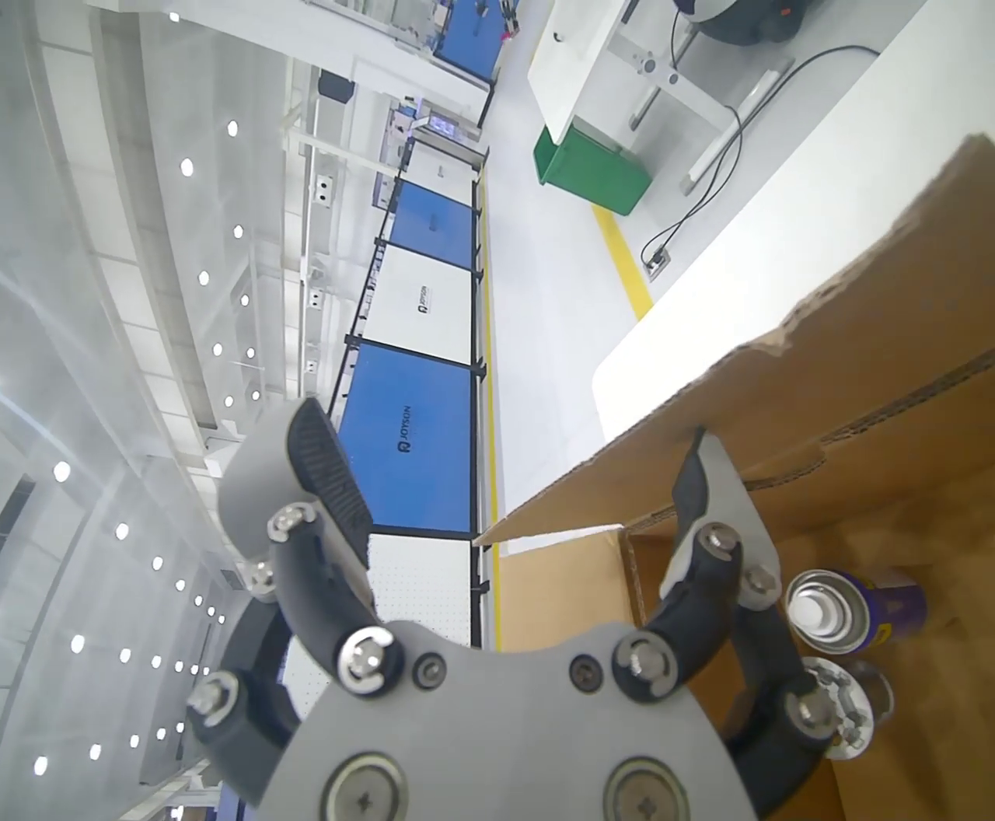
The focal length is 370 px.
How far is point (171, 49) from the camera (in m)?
4.957
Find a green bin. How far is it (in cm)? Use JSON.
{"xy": [588, 163], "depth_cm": 152.0}
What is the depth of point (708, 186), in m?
1.257
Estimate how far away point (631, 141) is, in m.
1.797
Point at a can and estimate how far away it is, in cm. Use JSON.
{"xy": [841, 611], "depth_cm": 18.2}
